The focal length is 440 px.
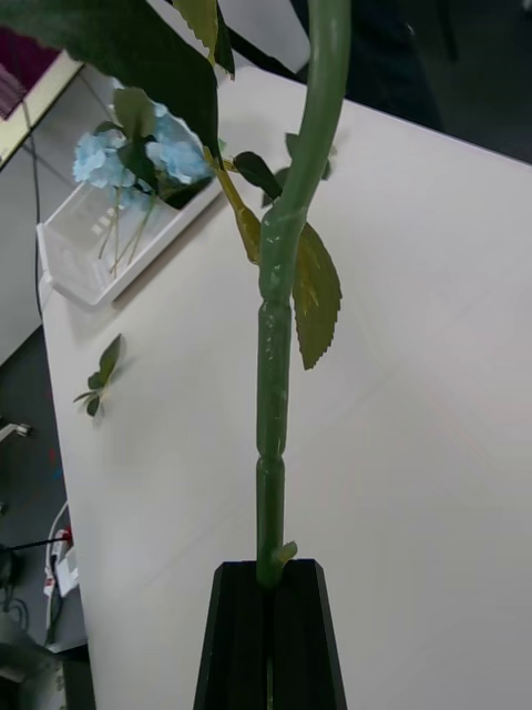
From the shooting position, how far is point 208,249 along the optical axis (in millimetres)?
731

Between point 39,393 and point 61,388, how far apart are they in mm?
1689

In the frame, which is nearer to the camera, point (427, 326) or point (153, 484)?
point (427, 326)

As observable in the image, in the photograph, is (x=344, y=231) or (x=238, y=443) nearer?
(x=238, y=443)

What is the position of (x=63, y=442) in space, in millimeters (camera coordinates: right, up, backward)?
(-326, -142, -719)

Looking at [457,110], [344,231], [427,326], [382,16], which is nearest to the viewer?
[427,326]

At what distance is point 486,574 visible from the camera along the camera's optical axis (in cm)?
32.6

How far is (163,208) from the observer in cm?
87.3

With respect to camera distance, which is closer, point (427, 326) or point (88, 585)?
point (427, 326)

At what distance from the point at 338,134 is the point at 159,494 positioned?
59.0cm

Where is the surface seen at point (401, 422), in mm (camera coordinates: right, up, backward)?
(135, -62, -414)

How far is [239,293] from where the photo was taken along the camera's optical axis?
0.63m

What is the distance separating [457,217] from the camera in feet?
1.59

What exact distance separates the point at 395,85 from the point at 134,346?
1.12m

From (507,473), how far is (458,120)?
5.367ft

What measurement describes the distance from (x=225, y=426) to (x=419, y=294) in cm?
27.1

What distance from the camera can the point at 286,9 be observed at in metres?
2.04

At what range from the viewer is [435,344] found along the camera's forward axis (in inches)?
16.96

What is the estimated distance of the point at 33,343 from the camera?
101.82 inches

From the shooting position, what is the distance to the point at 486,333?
1.337ft

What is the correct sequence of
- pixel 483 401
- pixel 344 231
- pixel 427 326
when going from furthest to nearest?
pixel 344 231 → pixel 427 326 → pixel 483 401

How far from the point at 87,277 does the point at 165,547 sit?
576mm

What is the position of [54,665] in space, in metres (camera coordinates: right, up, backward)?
(-0.278, -0.418, -0.583)
